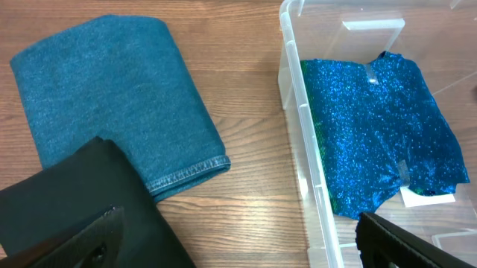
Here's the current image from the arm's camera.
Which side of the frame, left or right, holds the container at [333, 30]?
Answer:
Right
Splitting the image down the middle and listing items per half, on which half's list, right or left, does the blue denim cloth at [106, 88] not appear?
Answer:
Right
